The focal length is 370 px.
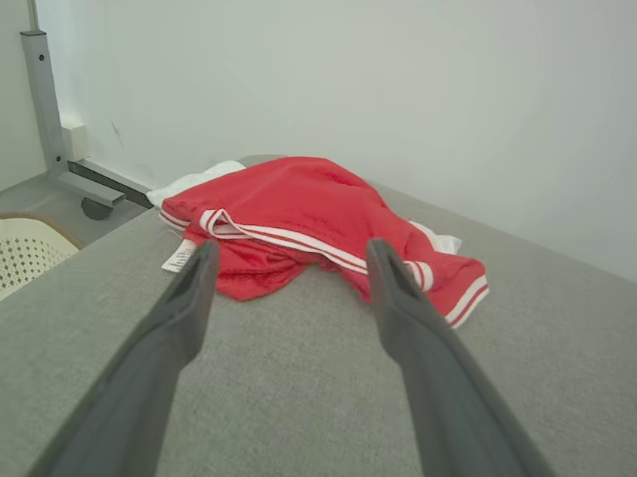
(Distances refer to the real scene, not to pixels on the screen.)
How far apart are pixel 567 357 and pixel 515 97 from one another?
390mm

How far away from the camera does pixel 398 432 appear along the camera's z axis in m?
0.212

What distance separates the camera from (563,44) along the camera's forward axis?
0.486m

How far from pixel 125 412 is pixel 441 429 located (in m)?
0.054

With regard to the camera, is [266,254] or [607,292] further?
[607,292]

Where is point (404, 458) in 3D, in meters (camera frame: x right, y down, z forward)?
(0.048, 0.122, 0.202)

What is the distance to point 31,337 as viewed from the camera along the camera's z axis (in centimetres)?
22.1

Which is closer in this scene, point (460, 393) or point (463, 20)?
point (460, 393)

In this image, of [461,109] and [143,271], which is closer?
[143,271]

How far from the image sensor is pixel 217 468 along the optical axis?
0.181m

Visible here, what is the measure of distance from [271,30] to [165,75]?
0.807ft

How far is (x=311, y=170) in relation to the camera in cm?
35.0

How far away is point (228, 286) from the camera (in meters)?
0.264

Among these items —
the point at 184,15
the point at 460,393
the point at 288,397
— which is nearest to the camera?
the point at 460,393

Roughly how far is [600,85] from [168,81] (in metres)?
0.707

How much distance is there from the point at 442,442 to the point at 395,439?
0.169m

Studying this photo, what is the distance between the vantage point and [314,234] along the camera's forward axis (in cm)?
29.1

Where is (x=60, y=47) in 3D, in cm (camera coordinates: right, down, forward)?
(-57.2, -42.7, 74.5)

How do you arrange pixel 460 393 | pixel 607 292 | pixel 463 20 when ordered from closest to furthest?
pixel 460 393 < pixel 607 292 < pixel 463 20

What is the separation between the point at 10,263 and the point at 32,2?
0.511 meters

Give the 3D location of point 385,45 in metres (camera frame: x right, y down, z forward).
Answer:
(0.101, -0.290, 0.550)

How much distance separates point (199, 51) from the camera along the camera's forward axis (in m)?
0.646

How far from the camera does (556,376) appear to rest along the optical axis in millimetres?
266
